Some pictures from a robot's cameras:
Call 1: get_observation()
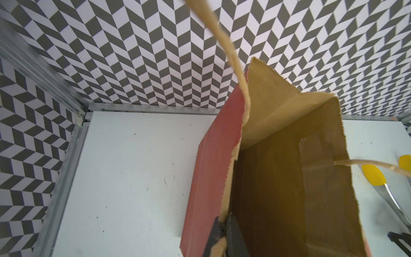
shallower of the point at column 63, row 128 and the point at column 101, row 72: point at column 101, row 72
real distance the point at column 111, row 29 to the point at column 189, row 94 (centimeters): 18
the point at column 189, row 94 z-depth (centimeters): 35
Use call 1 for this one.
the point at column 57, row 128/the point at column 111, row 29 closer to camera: point at column 111, row 29
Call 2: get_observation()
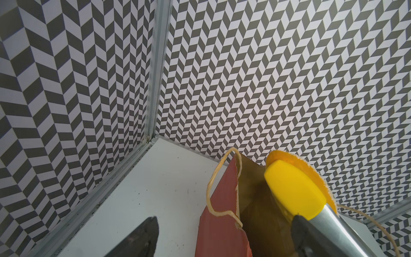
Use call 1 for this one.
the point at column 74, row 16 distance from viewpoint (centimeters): 20
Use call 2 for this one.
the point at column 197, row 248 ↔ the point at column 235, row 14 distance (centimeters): 56
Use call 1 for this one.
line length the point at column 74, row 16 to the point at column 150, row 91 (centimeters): 16
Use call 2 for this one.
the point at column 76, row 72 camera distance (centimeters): 24
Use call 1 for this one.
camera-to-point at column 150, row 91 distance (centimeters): 34
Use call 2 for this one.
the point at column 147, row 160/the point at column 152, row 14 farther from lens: point at column 147, row 160
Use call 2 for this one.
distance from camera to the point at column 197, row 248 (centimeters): 35
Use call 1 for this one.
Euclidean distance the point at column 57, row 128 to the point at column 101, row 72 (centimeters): 17
